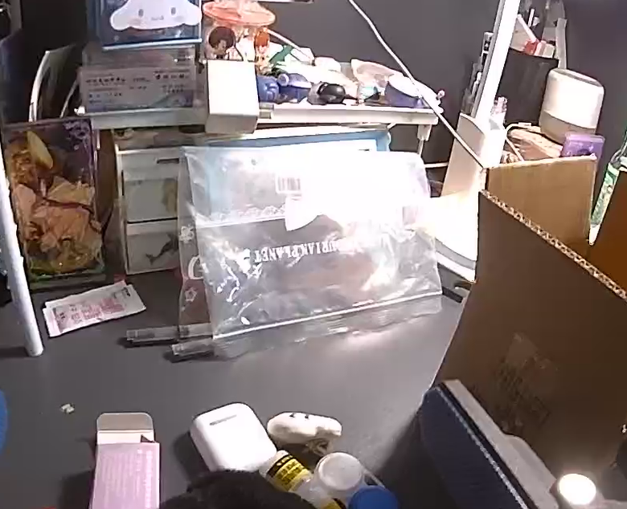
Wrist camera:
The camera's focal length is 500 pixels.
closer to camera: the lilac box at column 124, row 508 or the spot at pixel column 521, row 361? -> the lilac box at column 124, row 508
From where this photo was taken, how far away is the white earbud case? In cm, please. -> 28.6 cm
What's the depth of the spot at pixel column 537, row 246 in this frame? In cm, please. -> 22.4 cm
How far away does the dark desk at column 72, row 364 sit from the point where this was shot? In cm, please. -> 33.5 cm
